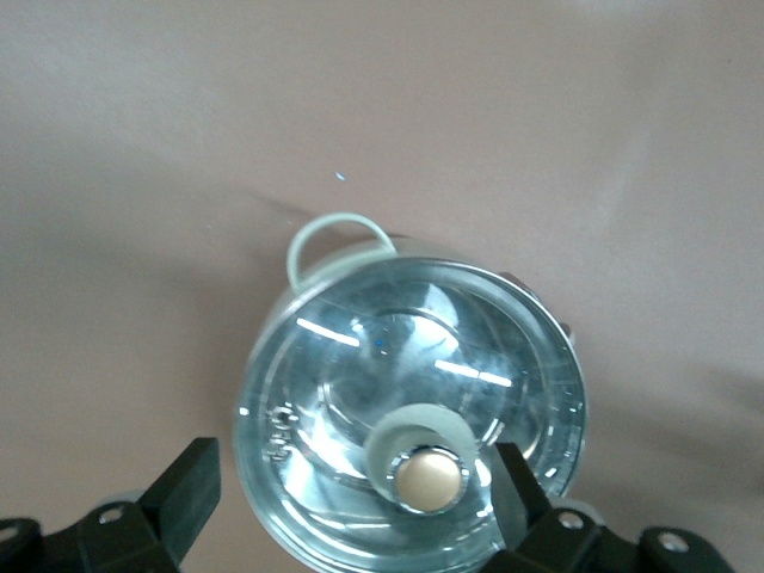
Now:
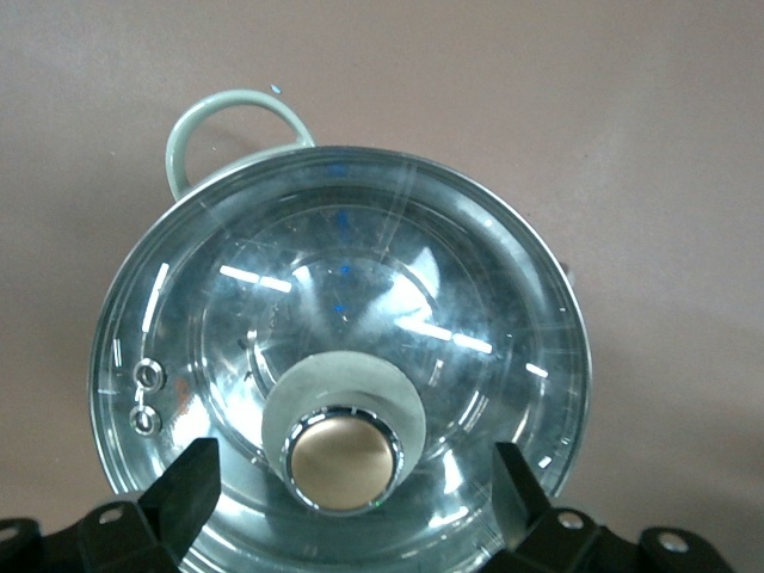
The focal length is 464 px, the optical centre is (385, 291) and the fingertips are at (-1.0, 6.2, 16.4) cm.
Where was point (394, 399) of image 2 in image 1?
[457, 436]
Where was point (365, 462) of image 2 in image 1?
[444, 480]
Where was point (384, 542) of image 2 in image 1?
[443, 531]
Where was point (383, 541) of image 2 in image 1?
[442, 530]
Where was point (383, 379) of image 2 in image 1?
[449, 422]
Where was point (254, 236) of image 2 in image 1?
[340, 307]
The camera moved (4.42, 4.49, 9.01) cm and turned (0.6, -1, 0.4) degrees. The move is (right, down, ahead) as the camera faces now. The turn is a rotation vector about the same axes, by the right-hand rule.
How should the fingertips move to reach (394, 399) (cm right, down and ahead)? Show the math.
Same point in image 1: (457, 436)
Lens distortion: small
With the camera's turn undone = (457, 436) rotated by (-0.6, 1, -0.4) degrees = (467, 441)
Shift in x = 467 - 394 = 73 px
Pixels from centre = 467 - 385 = 82 px
Depth = (focal length * move right - pixels from centre * move ahead) / shift = (464 * 4.42 - 82 * 9.01) / 73 = (2050.88 - 738.82) / 73 = 1312.06 / 73 = 18.0 cm
Right of the camera = (x - centre x) * depth / focal length = (394 - 385) * 18.0 / 464 = 0.3 cm
Down from the camera = (y - centre y) * depth / focal length = (399 - 291) * 18.0 / 464 = 4.2 cm
From the fingertips = (right, down, depth) - fingertips = (0.3, 4.2, 18.0) - (-1.0, 6.2, 16.4) = (1.3, -2.0, 1.6) cm
Would closing now pinch that exact spot? no
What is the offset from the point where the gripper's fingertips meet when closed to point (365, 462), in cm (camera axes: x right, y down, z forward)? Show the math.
Same point in image 1: (444, 480)
Lens distortion: small
With the camera's turn undone = (444, 480) rotated by (-0.6, 1, -0.4) degrees = (454, 486)
Shift in x = 454 - 365 = 89 px
Pixels from centre = 454 - 385 = 69 px
Depth = (focal length * move right - pixels from centre * move ahead) / shift = (464 * 4.42 - 69 * 9.01) / 89 = (2050.88 - 621.69) / 89 = 1429.19 / 89 = 16.1 cm
Right of the camera = (x - centre x) * depth / focal length = (365 - 385) * 16.1 / 464 = -0.7 cm
Down from the camera = (y - centre y) * depth / focal length = (462 - 291) * 16.1 / 464 = 5.9 cm
From the fingertips = (right, down, depth) - fingertips = (-0.7, 5.9, 16.1) - (-1.0, 6.2, 16.4) = (0.3, -0.3, -0.3) cm
Would closing now pinch that exact spot? yes
